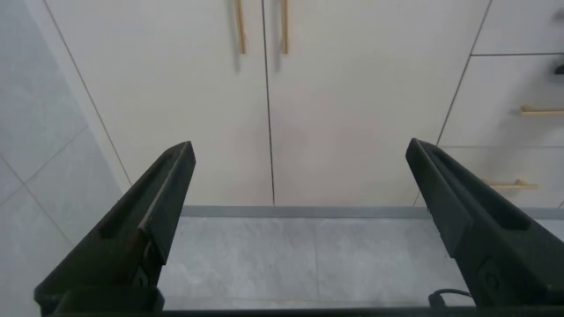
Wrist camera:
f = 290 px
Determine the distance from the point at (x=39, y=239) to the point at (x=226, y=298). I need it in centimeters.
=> 45.9 centimeters
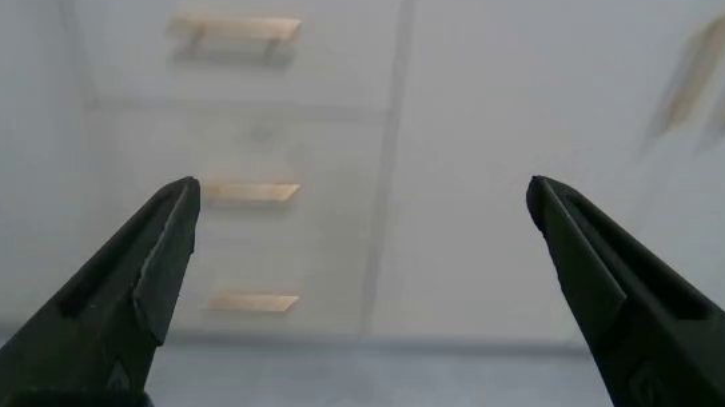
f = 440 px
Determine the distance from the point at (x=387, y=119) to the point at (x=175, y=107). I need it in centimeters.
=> 28.7 centimeters
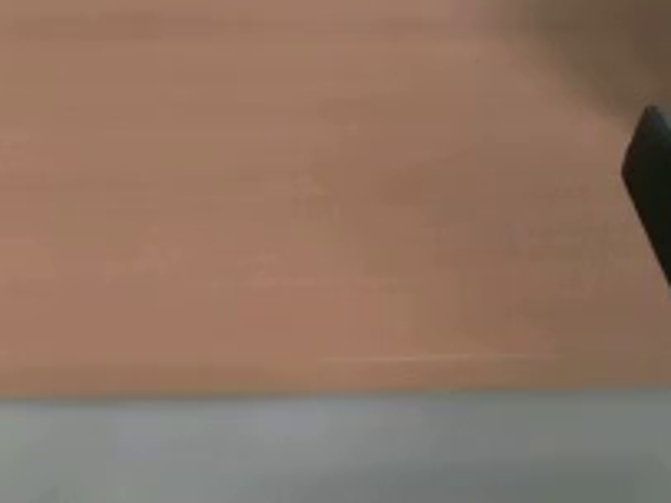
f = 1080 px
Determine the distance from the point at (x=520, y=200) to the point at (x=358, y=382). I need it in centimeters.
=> 12.8 centimeters
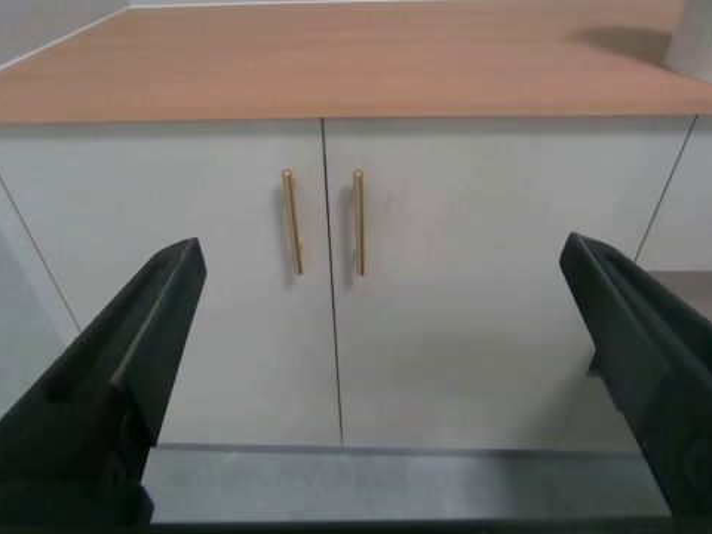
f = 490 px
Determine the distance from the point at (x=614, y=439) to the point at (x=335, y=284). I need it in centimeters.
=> 64.7 centimeters
